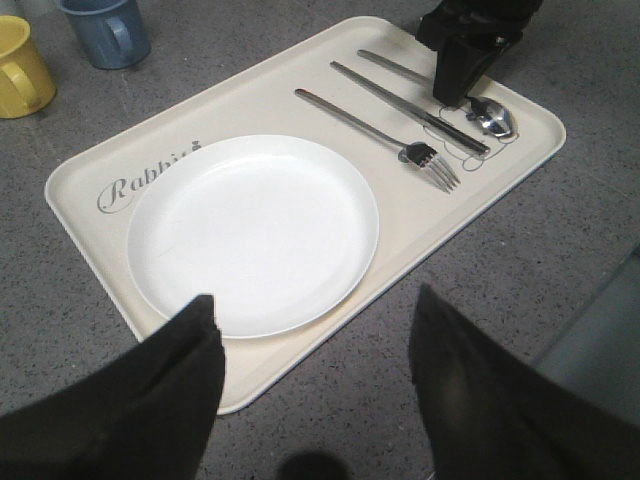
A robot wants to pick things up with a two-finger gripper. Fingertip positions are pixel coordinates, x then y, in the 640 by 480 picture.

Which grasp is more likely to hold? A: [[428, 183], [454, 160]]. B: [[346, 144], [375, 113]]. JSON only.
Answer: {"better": "B", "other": "slips"}

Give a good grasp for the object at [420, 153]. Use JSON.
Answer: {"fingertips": [[367, 145], [383, 129]]}

